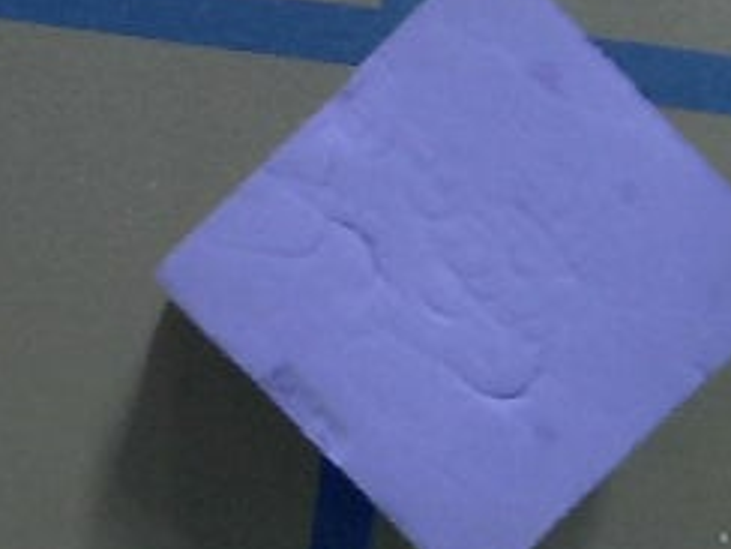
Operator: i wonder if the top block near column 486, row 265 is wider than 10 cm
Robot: no
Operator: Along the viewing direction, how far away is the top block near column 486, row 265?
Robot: about 17.3 cm
